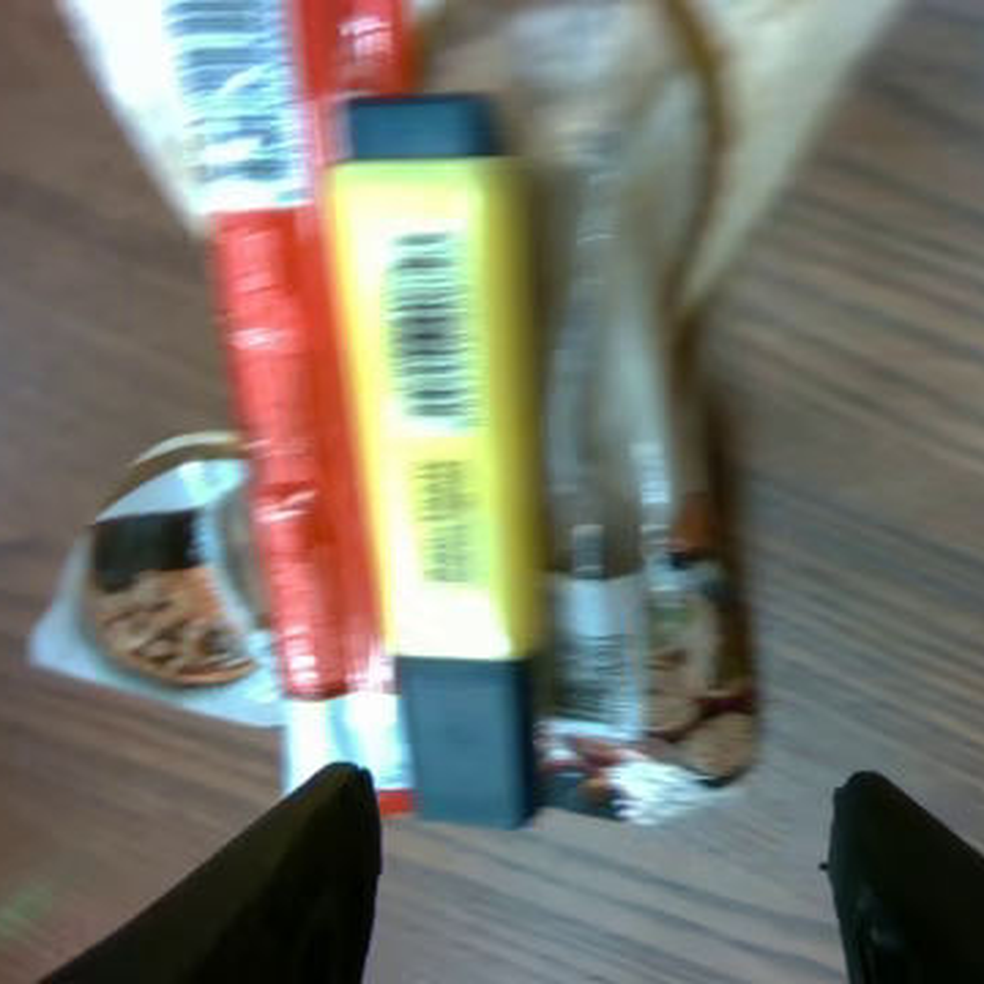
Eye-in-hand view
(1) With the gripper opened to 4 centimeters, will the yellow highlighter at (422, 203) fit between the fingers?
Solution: Yes
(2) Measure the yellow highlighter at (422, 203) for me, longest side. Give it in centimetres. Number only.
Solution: 11.4
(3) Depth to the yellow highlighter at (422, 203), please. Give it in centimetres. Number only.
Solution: 11.7
